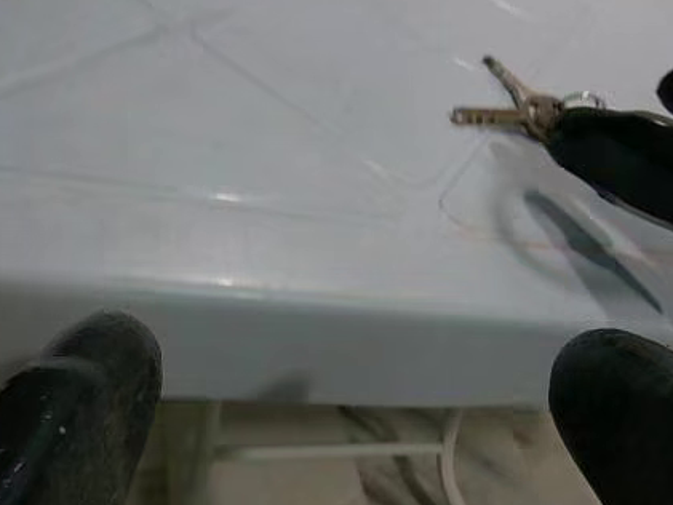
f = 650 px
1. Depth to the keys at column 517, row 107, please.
10.6 inches.
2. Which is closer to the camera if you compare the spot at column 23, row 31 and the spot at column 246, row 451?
The spot at column 23, row 31.
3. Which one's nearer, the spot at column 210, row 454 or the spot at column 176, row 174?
The spot at column 176, row 174.
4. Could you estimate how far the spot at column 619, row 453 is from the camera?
3.3 inches.
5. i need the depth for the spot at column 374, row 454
38.0 inches.
